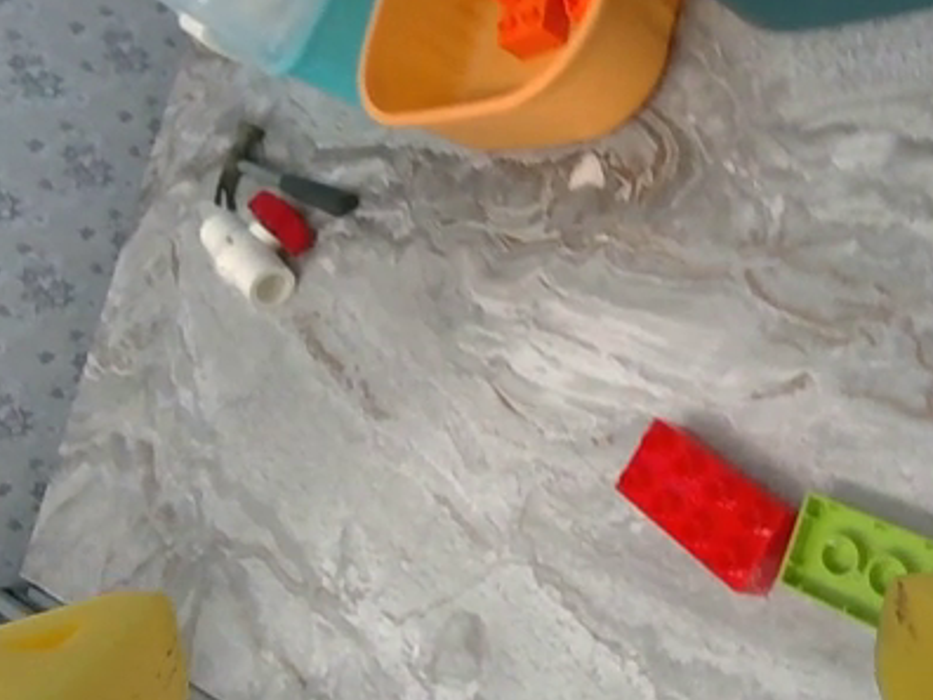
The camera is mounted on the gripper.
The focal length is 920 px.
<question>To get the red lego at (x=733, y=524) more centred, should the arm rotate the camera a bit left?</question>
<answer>No.</answer>
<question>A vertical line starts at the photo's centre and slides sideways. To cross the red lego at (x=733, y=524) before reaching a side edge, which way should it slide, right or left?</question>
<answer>Right.</answer>
